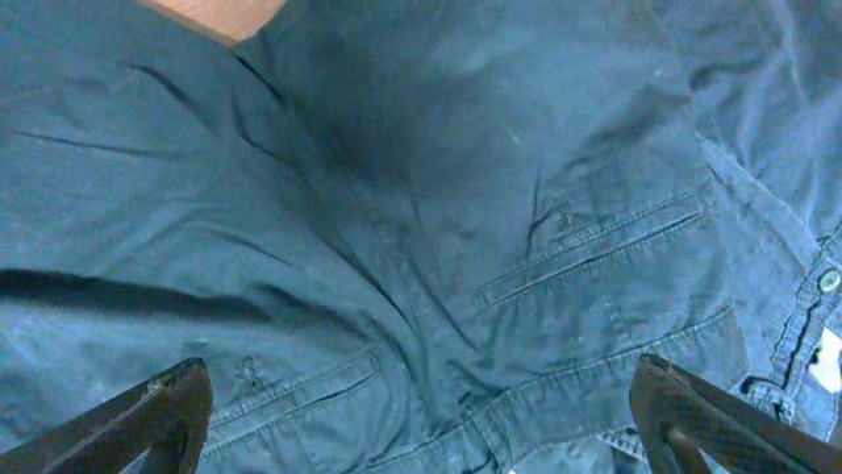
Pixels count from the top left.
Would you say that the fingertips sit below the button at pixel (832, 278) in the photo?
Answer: Yes.
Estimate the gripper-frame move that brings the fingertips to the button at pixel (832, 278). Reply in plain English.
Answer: The TCP reaches the button at pixel (832, 278) after a tool-frame translation of 28.6 cm right, 7.8 cm down and 18.5 cm forward.
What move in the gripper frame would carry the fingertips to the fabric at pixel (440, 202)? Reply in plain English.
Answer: The TCP reaches the fabric at pixel (440, 202) after a tool-frame translation of 1.5 cm right, 3.1 cm down and 20.7 cm forward.
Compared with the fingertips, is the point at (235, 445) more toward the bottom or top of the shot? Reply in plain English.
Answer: The point at (235, 445) is closer to the bottom edge than the fingertips.
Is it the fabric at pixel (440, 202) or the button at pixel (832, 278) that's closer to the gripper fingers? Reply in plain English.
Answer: Between the button at pixel (832, 278) and the fabric at pixel (440, 202), the end-of-arm tool is nearest to the fabric.
